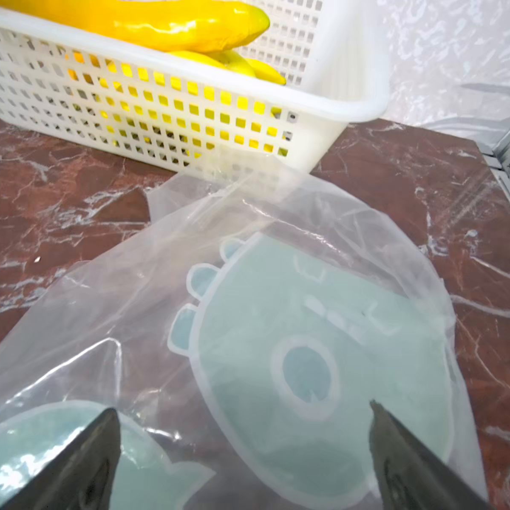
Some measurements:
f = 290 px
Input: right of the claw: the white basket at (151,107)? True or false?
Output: False.
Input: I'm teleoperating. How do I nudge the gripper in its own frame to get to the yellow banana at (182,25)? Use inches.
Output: Left by 1.9 inches, up by 5.4 inches and forward by 8.1 inches.
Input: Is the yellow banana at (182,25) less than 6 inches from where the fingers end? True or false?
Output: False.
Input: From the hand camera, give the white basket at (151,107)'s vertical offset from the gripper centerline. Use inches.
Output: Up by 3.4 inches.
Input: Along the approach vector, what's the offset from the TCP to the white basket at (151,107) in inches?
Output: Around 6.4 inches.
